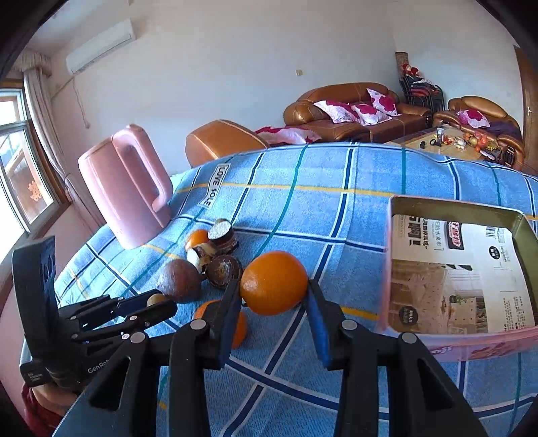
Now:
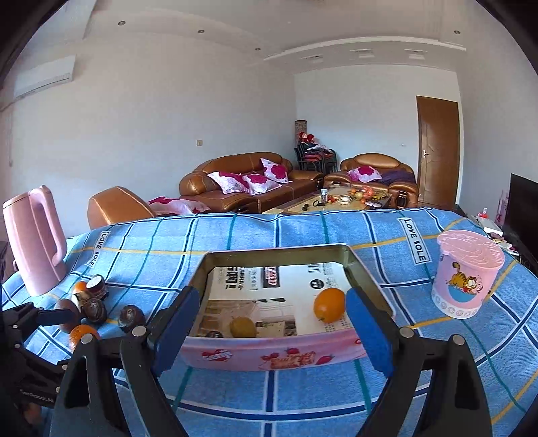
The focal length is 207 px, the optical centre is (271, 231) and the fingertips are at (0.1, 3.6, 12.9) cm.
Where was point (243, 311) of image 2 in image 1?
[435, 278]
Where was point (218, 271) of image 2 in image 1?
[398, 220]
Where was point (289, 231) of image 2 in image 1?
[465, 180]
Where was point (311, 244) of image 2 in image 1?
[488, 202]
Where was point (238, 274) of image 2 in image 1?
[420, 226]
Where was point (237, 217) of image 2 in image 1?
[408, 153]
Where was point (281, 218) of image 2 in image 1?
[455, 162]
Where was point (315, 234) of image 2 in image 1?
[490, 191]
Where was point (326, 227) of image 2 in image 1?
[498, 184]
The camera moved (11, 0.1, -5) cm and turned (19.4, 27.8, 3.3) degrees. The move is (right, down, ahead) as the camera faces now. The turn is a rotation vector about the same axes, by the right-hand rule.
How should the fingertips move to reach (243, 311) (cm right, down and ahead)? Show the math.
In image 1: (435, 278)
Lens distortion: too large to triangulate
Estimated depth ~ 22.9 cm
Right of the camera ~ -3.2 cm
Down from the camera ~ 9.4 cm
From the fingertips = (right, down, depth) - fingertips = (-3.2, 9.4, 22.9) - (0.1, 3.6, 12.9) = (-3.3, 5.8, 10.0) cm
Between the fingers? no
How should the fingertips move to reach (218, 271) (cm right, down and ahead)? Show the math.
In image 1: (398, 220)
Lens distortion: too large to triangulate
Estimated depth ~ 28.5 cm
Right of the camera ~ -7.6 cm
Down from the camera ~ 5.7 cm
From the fingertips = (right, down, depth) - fingertips = (-7.6, 5.7, 28.5) - (0.1, 3.6, 12.9) = (-7.7, 2.1, 15.6) cm
Between the fingers? no
